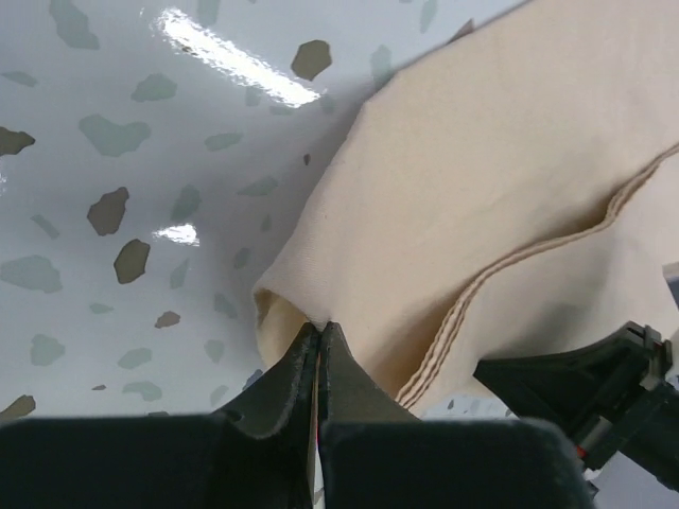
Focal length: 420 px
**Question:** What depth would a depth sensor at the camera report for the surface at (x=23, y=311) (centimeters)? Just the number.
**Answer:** 15.7

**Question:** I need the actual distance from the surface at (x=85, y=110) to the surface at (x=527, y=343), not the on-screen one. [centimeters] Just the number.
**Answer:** 33.2

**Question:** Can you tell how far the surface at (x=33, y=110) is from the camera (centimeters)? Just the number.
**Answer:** 13.3

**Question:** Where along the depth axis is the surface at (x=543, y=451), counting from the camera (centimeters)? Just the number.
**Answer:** 3.2

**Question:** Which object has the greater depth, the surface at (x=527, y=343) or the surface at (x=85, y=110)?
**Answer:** surface at (x=527, y=343)

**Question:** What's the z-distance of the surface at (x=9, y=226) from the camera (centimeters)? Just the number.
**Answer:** 14.3

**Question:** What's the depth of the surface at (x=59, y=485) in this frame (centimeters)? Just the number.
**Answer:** 3.0

